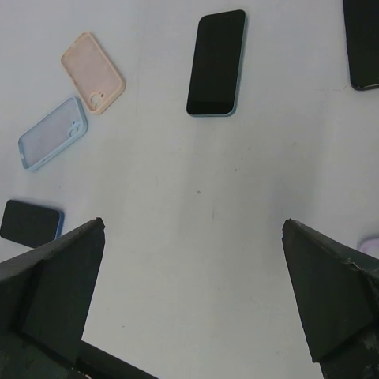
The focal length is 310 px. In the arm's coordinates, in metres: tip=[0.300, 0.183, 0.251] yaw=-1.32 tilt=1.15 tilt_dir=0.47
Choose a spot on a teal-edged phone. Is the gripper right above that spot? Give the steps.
Teal-edged phone: pixel (215, 64)
Going straight down, the gripper lands at: (283, 244)
Error right in the picture ~ -0.069 m
Error up in the picture ~ 0.241 m
Picture right, in the arm's axes = (cos(yaw), sin(yaw)) = (cos(-1.32), sin(-1.32)) = (0.248, -0.969)
Picture up, in the arm's axes = (-sin(yaw), cos(yaw)) = (0.969, 0.248)
Move = error right * picture right + error up * picture up = -0.069 * (0.248, -0.969) + 0.241 * (0.969, 0.248) = (0.216, 0.127) m
Goal = tip + move = (0.300, 0.183) + (0.216, 0.127) = (0.516, 0.310) m
Length of the move = sqrt(0.216**2 + 0.127**2) = 0.251 m
Lined up (within 0.02 m)? 0.251 >= 0.02, so no
